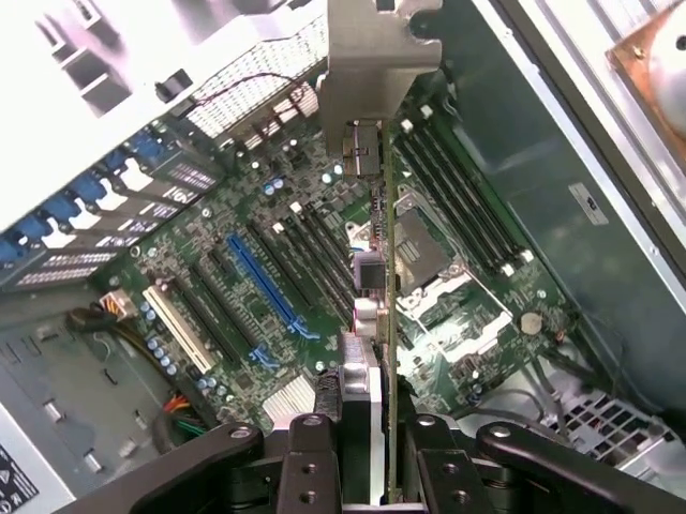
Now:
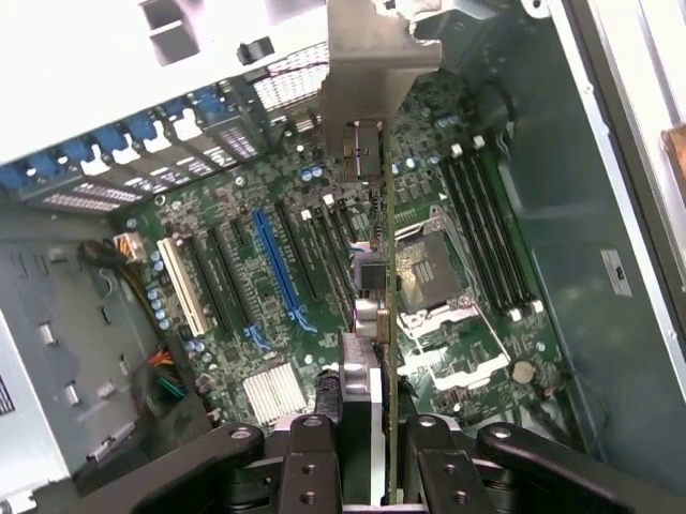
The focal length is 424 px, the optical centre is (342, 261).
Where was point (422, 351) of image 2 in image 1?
[427, 329]
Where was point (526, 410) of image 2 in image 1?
[545, 358]
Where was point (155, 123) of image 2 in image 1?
[102, 181]
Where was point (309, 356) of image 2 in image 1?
[319, 362]
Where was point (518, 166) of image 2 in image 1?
[470, 125]
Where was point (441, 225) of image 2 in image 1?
[412, 202]
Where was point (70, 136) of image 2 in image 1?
[20, 216]
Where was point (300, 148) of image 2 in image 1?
[255, 165]
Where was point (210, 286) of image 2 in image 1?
[205, 321]
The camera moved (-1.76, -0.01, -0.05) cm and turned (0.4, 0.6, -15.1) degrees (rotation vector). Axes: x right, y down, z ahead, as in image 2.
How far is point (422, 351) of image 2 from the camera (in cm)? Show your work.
In image 1: (427, 329)
Lens distortion: small
Without the rotation = (427, 329) rotated by (-0.4, -0.6, 15.1) degrees = (402, 351)
Parallax in x = 402 - 422 = -20 px
Pixels from centre = 402 - 342 = 60 px
Depth = (focal length · move right - pixels from centre · move ahead) / parallax = (424 · (-1.76) - 60 · (-0.05)) / (-20) = (-746.24 - (-3)) / (-20) = -743.24 / (-20) = 37.2 cm
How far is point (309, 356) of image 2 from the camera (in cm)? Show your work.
In image 1: (319, 362)
Lens distortion: small
Without the rotation = (319, 362) rotated by (-0.4, -0.6, 15.1) degrees = (289, 355)
Parallax in x = 289 - 309 = -20 px
Pixels from centre = 289 - 342 = -53 px
Depth = (focal length · move right - pixels from centre · move ahead) / parallax = (424 · (-1.76) - (-53) · (-0.05)) / (-20) = (-746.24 - 2.65) / (-20) = -748.89 / (-20) = 37.4 cm
